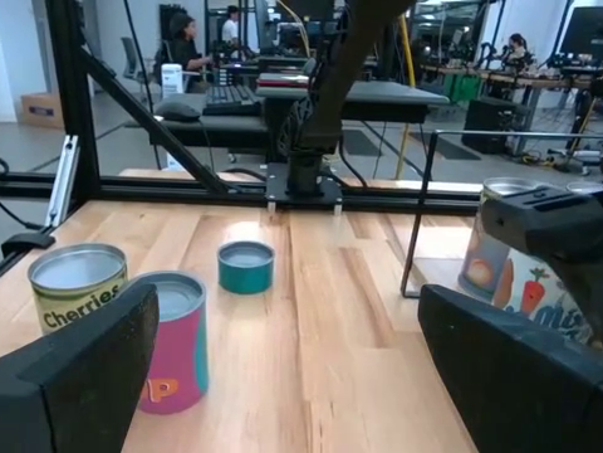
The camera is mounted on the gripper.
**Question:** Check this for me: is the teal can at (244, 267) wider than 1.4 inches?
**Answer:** Yes

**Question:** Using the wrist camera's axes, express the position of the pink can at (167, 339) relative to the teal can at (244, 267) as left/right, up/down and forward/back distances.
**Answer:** Left 1.8 inches; down 1.3 inches; back 6.5 inches

